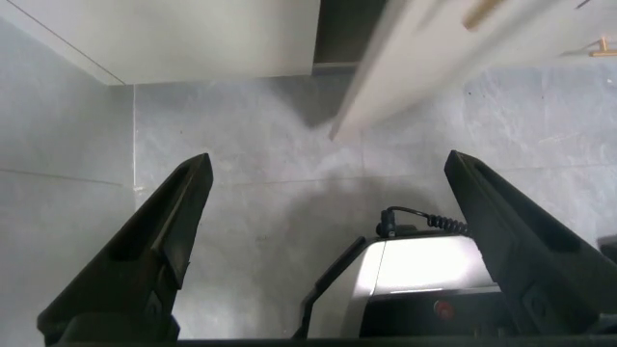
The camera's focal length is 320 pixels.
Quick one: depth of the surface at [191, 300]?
I'd say 72.7 cm.
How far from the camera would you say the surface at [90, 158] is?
Roughly 57.8 cm.
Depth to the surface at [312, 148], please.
76.2 cm from the camera.
